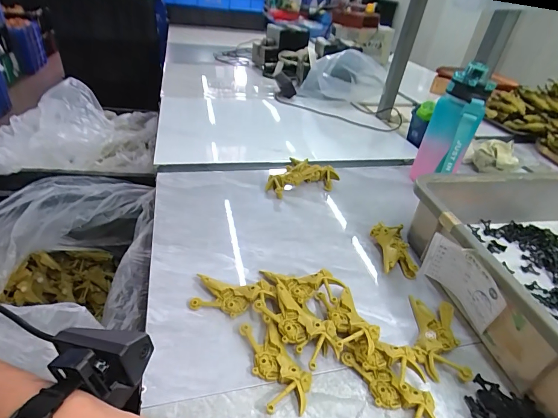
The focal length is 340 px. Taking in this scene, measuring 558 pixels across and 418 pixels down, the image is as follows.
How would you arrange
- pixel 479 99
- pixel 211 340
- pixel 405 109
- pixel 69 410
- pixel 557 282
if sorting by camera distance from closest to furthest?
pixel 69 410 → pixel 211 340 → pixel 557 282 → pixel 479 99 → pixel 405 109

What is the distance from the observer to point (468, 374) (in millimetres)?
334

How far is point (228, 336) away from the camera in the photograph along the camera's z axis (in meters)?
0.358

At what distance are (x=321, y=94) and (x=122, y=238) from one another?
71.5cm

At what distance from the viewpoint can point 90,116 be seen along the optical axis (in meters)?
0.838

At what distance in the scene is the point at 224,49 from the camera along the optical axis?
5.031 ft

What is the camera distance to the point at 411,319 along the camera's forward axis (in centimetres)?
39.9

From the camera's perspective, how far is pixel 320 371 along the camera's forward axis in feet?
1.105

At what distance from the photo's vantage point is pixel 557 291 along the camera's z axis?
0.450 metres

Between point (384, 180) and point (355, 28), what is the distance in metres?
1.141

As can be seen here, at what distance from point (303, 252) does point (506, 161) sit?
0.502 m

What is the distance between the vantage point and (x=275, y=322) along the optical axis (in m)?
0.361

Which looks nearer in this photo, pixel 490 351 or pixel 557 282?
pixel 490 351

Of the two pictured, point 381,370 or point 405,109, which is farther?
point 405,109

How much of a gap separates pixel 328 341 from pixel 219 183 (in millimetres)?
347

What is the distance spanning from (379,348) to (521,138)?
2.886 feet

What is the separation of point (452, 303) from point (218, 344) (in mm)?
285

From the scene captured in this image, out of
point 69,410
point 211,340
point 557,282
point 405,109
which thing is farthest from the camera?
point 405,109

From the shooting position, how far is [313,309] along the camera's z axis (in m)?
0.401

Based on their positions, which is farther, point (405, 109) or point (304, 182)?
point (405, 109)

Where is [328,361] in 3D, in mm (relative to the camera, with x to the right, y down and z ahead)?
(50, 156, 346)

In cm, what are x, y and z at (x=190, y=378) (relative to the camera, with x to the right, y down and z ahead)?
(-8.3, 16.0, 31.8)

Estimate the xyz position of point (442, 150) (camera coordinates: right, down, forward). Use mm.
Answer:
(295, -105, 609)
